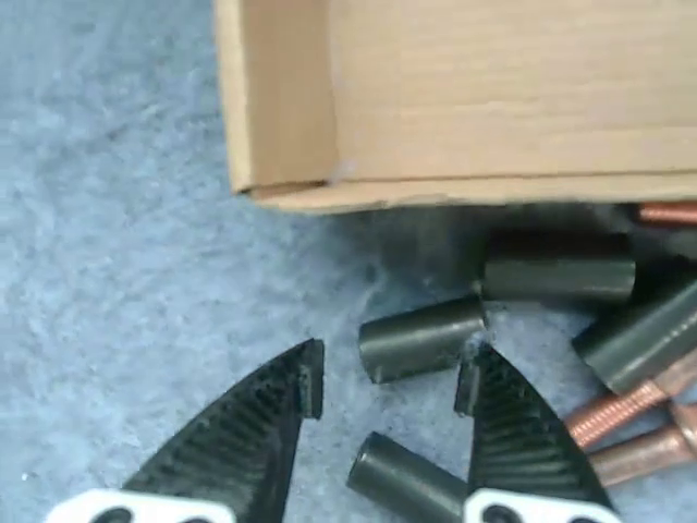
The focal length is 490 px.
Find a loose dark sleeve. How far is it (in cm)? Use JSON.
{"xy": [424, 339], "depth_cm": 12.9}
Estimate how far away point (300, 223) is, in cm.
14.6
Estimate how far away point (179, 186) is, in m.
0.152
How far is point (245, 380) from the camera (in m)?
0.108
